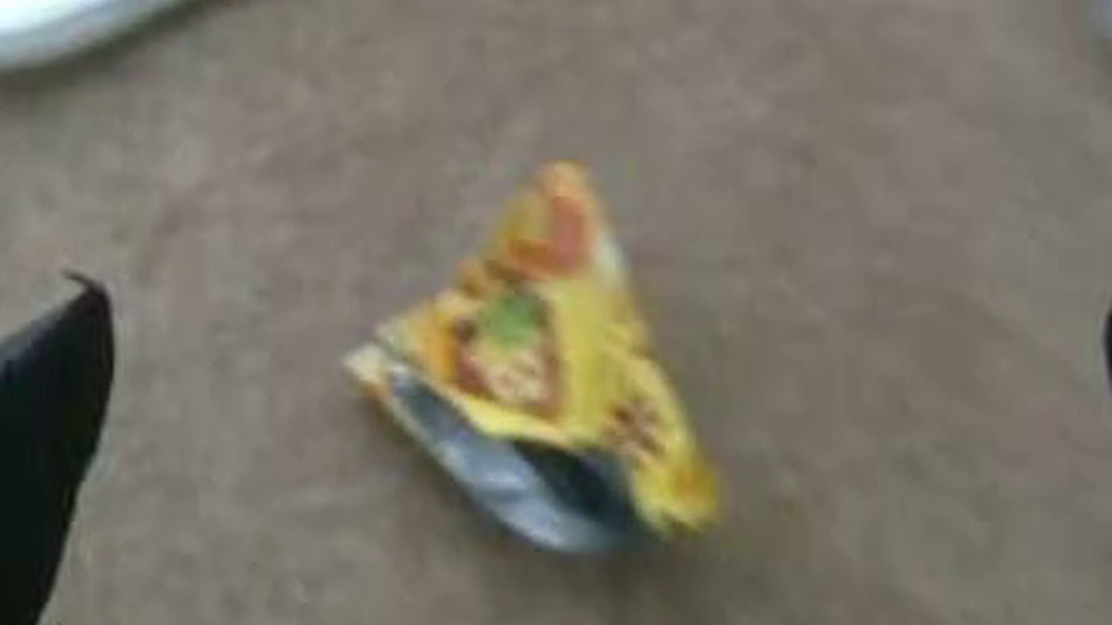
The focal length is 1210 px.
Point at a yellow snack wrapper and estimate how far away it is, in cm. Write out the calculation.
Position in the image: (518, 374)
Edge pixels: (463, 268), (707, 520)
Span in pixels = √((707 − 463)² + (520 − 268)²) = 351 px
Real span ≈ 8.2 cm
Distance = focal length × real span / span in pixels = 1210 × 8.2 / 351 = 28.3 cm
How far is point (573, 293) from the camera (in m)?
0.30
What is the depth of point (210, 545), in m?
0.31
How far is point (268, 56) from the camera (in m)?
0.40
